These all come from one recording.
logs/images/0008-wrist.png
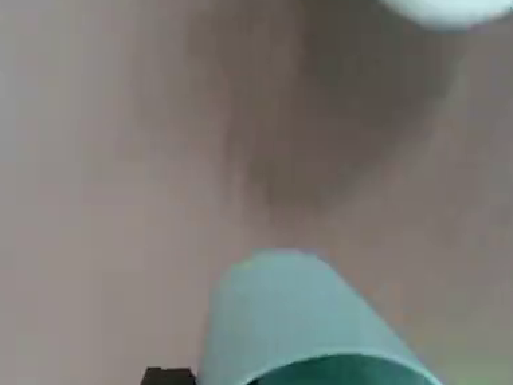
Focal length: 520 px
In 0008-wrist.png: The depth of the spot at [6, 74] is 21cm.
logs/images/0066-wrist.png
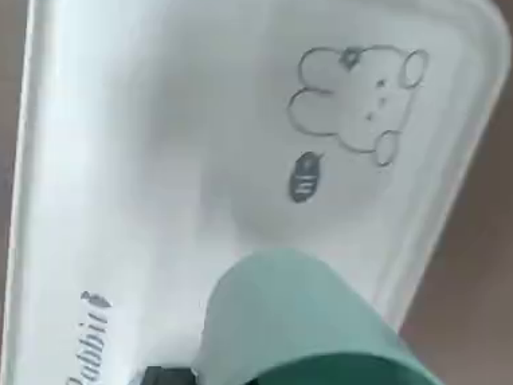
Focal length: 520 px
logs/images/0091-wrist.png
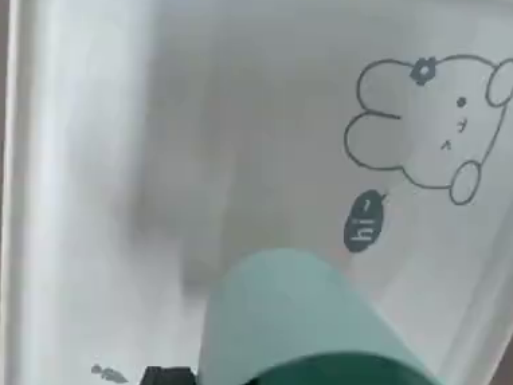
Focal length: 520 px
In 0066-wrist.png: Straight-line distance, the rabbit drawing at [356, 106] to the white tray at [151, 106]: 10cm.
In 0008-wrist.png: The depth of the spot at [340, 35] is 23cm.
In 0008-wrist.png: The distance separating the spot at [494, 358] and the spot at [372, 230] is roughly 16cm.
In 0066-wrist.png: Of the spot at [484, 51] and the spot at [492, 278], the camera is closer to the spot at [484, 51].
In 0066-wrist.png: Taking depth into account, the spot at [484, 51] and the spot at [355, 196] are 9cm apart.
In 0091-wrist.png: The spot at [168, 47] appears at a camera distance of 18cm.
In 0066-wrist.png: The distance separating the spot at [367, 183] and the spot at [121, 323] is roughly 16cm.
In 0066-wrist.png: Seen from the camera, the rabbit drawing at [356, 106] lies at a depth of 27cm.
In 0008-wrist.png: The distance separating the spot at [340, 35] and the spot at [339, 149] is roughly 5cm.
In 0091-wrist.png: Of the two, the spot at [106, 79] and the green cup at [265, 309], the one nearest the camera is the green cup at [265, 309].
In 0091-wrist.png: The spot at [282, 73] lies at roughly 19cm from the camera.
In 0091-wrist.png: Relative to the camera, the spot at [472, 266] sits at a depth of 23cm.
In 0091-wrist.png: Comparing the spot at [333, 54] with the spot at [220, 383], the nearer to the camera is the spot at [220, 383].
